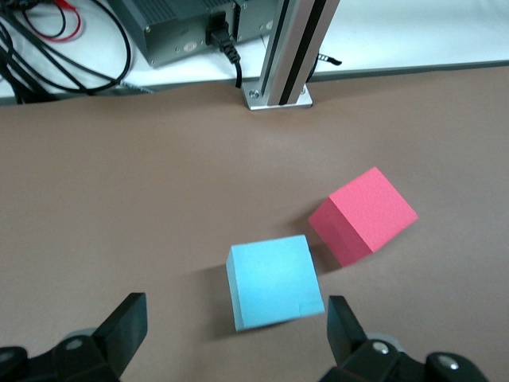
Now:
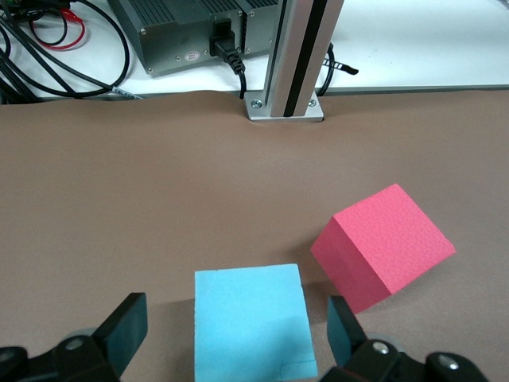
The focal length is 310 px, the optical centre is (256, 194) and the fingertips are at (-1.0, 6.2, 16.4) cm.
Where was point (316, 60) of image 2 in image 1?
[310, 56]
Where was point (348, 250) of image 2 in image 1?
[340, 221]
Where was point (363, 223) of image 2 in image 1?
[351, 200]
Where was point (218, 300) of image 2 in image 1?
[251, 265]
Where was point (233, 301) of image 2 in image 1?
[262, 266]
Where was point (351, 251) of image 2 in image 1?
[343, 222]
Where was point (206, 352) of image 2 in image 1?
[246, 301]
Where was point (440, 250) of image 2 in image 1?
[407, 217]
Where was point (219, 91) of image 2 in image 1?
[217, 80]
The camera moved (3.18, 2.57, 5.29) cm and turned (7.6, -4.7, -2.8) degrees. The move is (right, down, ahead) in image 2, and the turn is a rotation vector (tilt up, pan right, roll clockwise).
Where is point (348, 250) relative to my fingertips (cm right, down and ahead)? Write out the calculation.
Match in image 1: (340, 221)
Lens distortion: small
With the camera's turn undone = (340, 221) rotated by (-7.6, 4.7, 2.8) degrees = (368, 269)
Shift in x = 368 - 348 = 20 px
Pixels from centre = 368 - 256 = 112 px
Depth = (focal length × move right - pixels from centre × move ahead) / shift = (310 × 3.18 - 112 × 5.29) / 20 = (985.8 - 592.48) / 20 = 393.32 / 20 = 19.7 cm
Right of the camera = (x - centre x) × depth / focal length = (348 - 256) × 19.7 / 310 = 5.8 cm
Down from the camera = (y - centre y) × depth / focal length = (250 - 194) × 19.7 / 310 = 3.6 cm
Offset = (right, down, depth) - fingertips = (5.8, 3.6, 19.7) - (-1.0, 6.2, 16.4) = (6.8, -2.6, 3.3) cm
Would closing now pinch that exact spot? no
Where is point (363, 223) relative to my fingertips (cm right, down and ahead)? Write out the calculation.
Match in image 1: (351, 200)
Lens distortion: small
With the camera's turn undone = (351, 200) rotated by (-7.6, 4.7, 2.8) degrees = (380, 248)
Shift in y = 248 - 223 = 25 px
Pixels from centre = 248 - 194 = 54 px
Depth = (focal length × move down - pixels from centre × move ahead) / shift = (310 × 2.57 - 54 × 5.29) / 25 = (796.7 - 285.66) / 25 = 511.04 / 25 = 20.4 cm
Right of the camera = (x - centre x) × depth / focal length = (363 - 256) × 20.4 / 310 = 7.0 cm
Down from the camera = (y - centre y) × depth / focal length = (223 - 194) × 20.4 / 310 = 1.9 cm
Offset = (right, down, depth) - fingertips = (7.0, 1.9, 20.4) - (-1.0, 6.2, 16.4) = (8.0, -4.3, 4.0) cm
Would closing now pinch that exact spot? no
